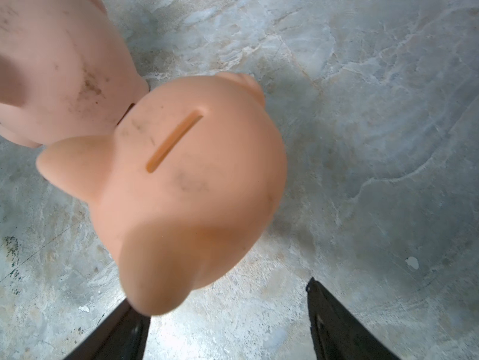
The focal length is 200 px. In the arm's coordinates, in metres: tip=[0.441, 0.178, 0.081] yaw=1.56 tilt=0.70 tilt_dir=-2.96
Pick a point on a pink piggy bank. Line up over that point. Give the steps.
Pink piggy bank: at (40, 64)
Spot straight below the gripper: (239, 264)
Offset right in the picture ≈ -0.115 m
Offset up in the picture ≈ 0.120 m
Picture right, in the arm's axes = (cos(yaw), sin(yaw)) = (cos(1.56), sin(1.56)) = (0.011, 1.000)
Picture up, in the arm's axes = (-sin(yaw), cos(yaw)) = (-1.000, 0.011)
Move = offset right × picture right + offset up × picture up = -0.115 × (0.011, 1.000) + 0.120 × (-1.000, 0.011) = (-0.121, -0.114) m
New position = tip + move = (0.441, 0.178) + (-0.121, -0.114) = (0.320, 0.064) m
Distance to move = √((-0.121)² + (-0.114)²) = 0.166 m
Lined up before moving (within 0.02 m)? 0.166 ≥ 0.02, so no
